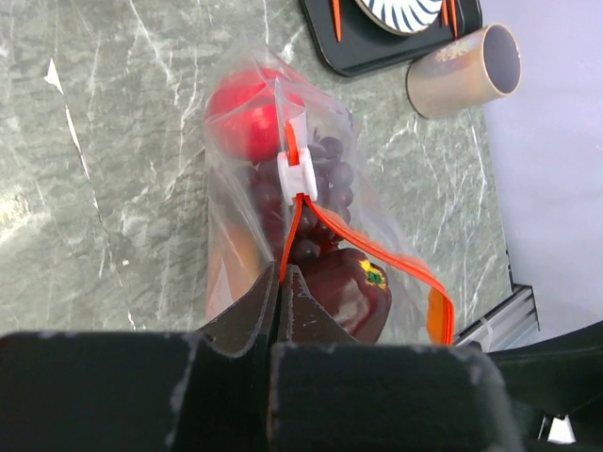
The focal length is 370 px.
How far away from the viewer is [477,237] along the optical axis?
1.981 ft

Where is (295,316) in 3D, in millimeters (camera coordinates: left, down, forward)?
(1, 22, 90)

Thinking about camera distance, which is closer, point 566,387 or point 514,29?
point 566,387

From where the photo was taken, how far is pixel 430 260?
541mm

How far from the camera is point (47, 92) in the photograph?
293 millimetres

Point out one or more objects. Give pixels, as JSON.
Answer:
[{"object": "orange-red zipper", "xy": [294, 226]}, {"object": "red round fruit", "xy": [246, 111]}]

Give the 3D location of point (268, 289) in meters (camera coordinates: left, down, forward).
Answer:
(0.009, 0.019, 0.112)

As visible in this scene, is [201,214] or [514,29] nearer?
[201,214]

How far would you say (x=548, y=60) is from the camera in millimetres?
559

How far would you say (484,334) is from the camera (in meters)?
0.609

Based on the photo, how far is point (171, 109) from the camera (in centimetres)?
34.5

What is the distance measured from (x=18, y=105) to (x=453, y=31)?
0.578 meters

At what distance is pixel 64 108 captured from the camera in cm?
29.9

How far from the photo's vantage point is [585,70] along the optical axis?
52.9 cm

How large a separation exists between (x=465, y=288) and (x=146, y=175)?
49.9cm

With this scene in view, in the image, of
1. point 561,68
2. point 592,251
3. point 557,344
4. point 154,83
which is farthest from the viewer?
point 592,251

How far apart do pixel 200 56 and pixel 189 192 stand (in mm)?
135

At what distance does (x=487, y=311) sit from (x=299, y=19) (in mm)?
535
